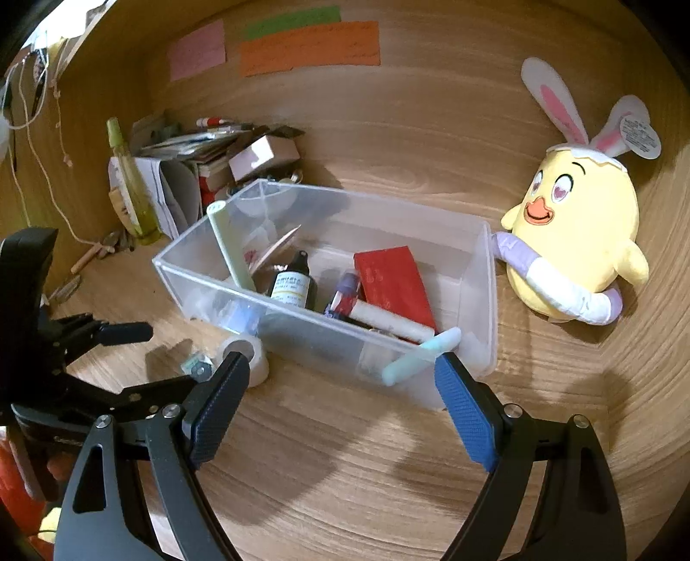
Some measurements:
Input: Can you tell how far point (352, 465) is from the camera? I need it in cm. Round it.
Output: The depth is 15 centimetres.
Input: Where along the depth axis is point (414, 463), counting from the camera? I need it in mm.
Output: Estimated at 145 millimetres.
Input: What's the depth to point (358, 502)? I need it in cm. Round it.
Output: 13 centimetres, roughly.
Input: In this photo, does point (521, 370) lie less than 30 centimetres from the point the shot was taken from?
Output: yes
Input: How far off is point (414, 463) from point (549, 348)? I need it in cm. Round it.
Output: About 17 centimetres apart.
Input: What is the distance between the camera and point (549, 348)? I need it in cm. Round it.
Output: Its depth is about 20 centimetres.
